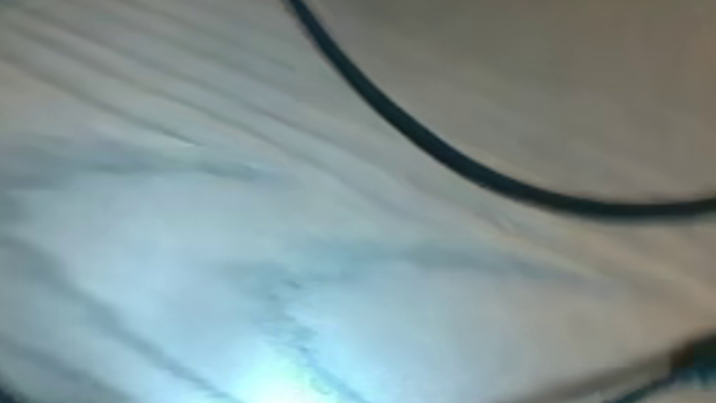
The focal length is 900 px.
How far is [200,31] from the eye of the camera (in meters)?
0.25

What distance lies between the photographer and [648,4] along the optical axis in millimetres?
250

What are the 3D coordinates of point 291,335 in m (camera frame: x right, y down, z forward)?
(-0.020, 0.040, 0.272)

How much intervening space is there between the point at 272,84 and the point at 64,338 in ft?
0.33

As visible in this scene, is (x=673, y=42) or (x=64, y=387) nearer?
(x=673, y=42)

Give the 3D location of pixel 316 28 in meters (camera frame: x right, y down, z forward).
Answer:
(-0.012, -0.049, 0.250)

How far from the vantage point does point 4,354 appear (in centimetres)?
27.3

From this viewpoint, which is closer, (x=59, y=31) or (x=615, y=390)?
(x=59, y=31)

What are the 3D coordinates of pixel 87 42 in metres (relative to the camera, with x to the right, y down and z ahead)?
(-0.077, -0.045, 0.251)

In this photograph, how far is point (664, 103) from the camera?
25.6 centimetres

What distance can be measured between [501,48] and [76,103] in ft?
0.40

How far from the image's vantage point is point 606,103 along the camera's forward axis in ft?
0.84

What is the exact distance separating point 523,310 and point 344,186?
0.07m

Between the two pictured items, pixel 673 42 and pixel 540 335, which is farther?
pixel 540 335

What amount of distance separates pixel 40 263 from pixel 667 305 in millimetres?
187

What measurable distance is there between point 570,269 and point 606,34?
69 mm

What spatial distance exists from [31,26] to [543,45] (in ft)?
0.47

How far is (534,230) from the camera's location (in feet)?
0.87

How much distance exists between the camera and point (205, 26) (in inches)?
9.84

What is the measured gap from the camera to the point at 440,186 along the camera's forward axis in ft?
0.86

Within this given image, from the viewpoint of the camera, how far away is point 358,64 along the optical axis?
0.830 ft
